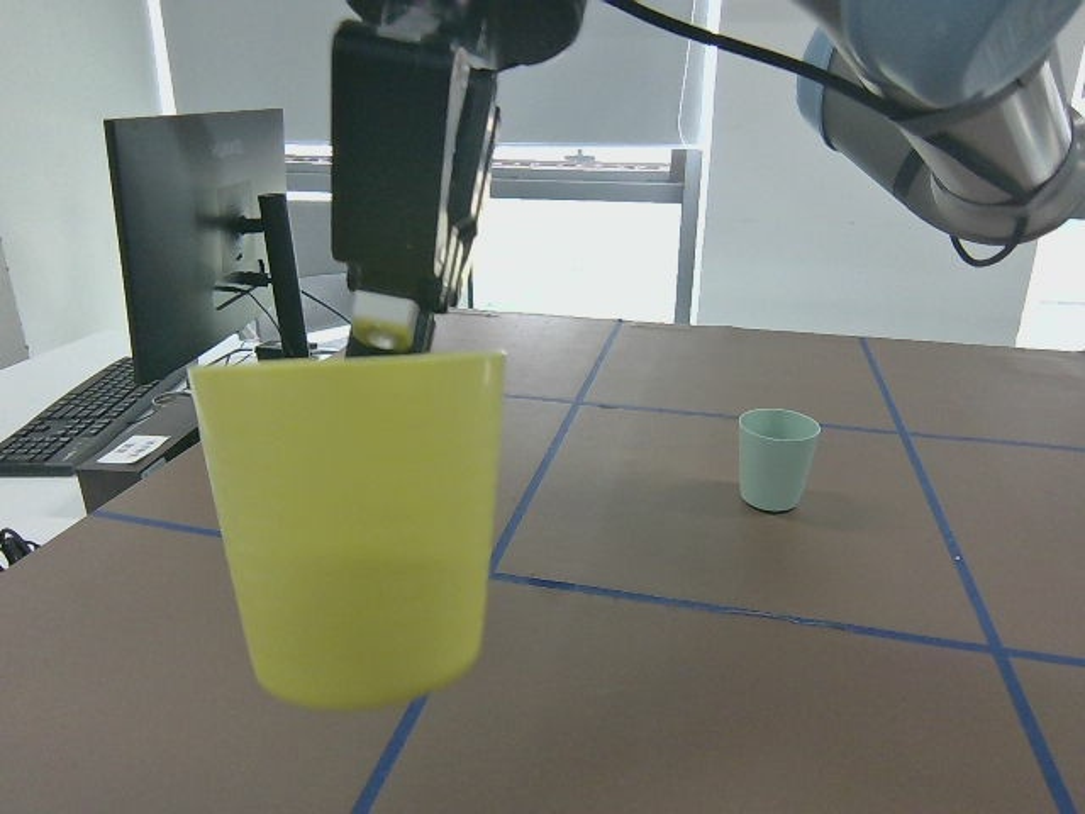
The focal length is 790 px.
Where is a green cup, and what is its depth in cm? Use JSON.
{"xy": [777, 440], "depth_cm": 74.2}
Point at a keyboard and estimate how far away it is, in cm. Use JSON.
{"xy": [99, 407], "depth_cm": 112.5}
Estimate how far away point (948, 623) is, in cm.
62.1
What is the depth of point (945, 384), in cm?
110.9
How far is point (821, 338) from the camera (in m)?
1.30
